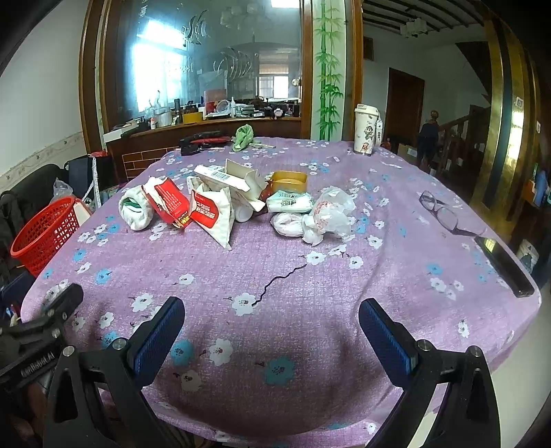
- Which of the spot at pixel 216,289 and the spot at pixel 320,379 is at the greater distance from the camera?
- the spot at pixel 216,289
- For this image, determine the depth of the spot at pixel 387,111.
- about 342.6 cm
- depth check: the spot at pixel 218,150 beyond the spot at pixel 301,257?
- yes
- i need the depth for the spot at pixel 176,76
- about 88.4 cm
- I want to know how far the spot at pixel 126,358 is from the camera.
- about 5.4 cm
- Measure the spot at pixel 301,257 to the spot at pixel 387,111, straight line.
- about 483.9 cm
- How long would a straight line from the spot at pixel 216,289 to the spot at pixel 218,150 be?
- about 60.2 cm
